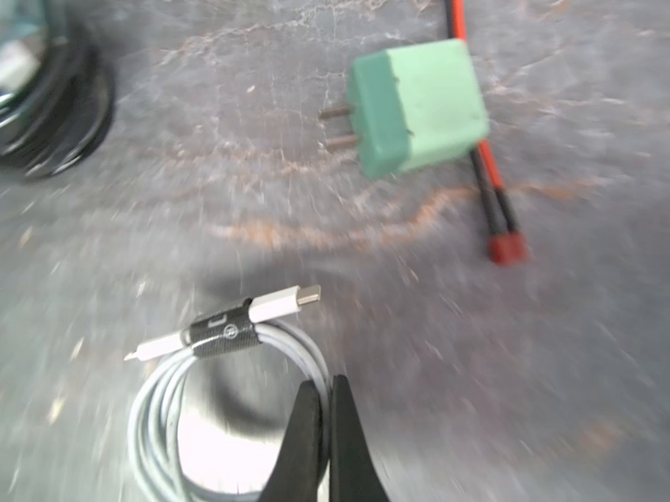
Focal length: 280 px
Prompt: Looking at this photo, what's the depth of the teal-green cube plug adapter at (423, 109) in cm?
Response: 10.7cm.

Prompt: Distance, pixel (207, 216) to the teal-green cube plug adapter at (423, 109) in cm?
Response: 10.0cm.

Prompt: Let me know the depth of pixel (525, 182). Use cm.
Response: 13.5cm.

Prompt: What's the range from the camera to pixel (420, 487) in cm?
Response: 12.2cm.

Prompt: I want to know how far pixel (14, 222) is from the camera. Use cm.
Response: 12.0cm.

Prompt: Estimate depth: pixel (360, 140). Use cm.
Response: 12.0cm.

